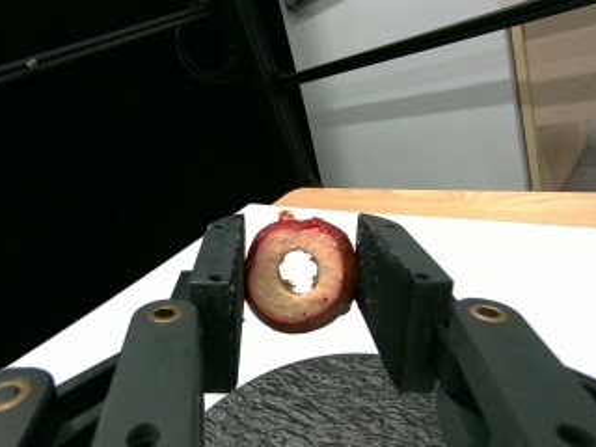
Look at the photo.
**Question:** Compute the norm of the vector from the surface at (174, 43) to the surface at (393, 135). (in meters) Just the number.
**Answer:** 0.89

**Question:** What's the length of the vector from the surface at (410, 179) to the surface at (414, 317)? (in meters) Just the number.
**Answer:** 1.67

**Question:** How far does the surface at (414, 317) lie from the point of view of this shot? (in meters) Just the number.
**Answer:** 0.07

